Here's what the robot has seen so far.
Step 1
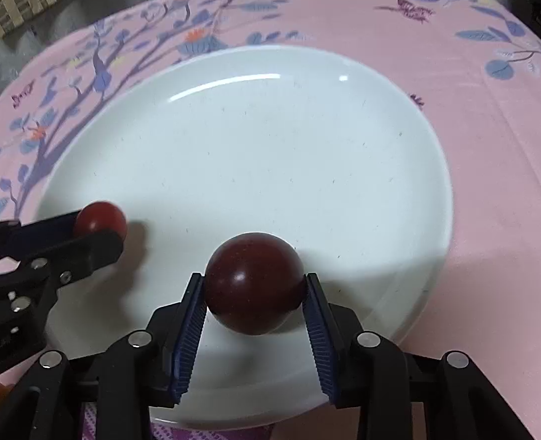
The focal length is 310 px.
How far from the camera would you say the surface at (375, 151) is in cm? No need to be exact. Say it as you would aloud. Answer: seventeen centimetres
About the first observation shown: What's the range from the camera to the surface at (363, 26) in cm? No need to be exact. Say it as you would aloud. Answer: twenty-seven centimetres
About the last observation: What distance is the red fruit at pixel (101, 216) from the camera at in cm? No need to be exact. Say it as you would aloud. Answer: fourteen centimetres
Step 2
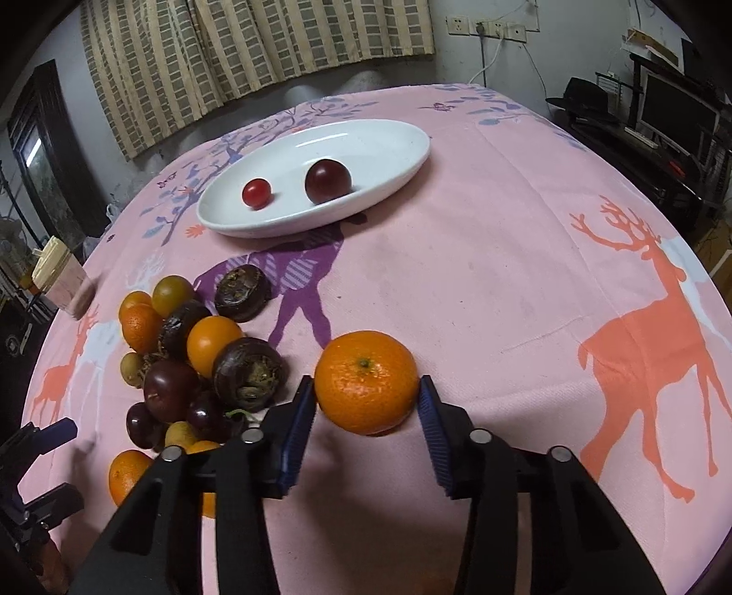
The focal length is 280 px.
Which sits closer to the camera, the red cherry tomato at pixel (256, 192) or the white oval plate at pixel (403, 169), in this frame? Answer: the white oval plate
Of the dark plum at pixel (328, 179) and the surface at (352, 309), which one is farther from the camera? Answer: the dark plum at pixel (328, 179)
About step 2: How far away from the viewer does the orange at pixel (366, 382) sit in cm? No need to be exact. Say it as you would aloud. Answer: ten centimetres
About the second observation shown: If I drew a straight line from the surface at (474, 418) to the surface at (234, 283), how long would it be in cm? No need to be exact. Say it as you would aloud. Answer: seventeen centimetres
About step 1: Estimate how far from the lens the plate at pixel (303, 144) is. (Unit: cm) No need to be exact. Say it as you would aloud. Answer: nineteen centimetres
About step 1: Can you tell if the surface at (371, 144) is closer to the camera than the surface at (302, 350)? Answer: no
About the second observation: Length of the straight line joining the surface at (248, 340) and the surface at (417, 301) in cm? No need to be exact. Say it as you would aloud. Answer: nine centimetres
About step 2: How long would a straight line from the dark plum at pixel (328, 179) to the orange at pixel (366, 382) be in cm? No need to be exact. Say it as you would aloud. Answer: seventeen centimetres
